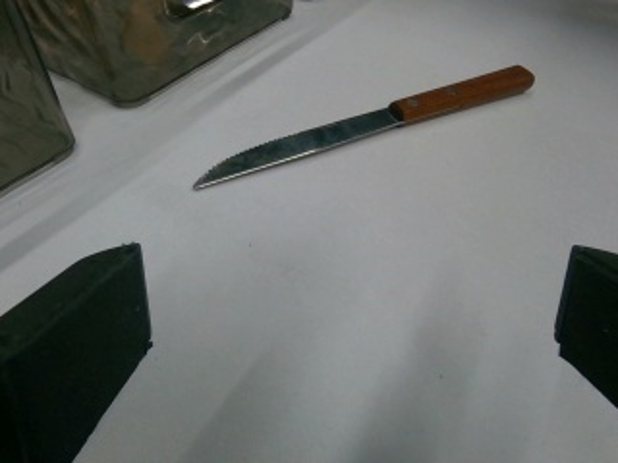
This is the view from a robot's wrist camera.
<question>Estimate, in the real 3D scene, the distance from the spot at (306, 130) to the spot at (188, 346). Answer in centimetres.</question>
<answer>Roughly 12.0 centimetres.</answer>
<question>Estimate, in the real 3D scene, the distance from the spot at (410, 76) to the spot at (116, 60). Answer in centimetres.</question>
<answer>Roughly 16.4 centimetres.</answer>
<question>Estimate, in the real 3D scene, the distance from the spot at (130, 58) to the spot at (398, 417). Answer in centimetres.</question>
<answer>Roughly 18.9 centimetres.</answer>
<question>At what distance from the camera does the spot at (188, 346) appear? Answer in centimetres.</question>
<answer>Roughly 13.7 centimetres.</answer>
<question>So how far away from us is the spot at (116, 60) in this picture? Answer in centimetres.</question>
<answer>Roughly 19.1 centimetres.</answer>
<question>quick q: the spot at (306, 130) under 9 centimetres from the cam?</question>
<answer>No.</answer>
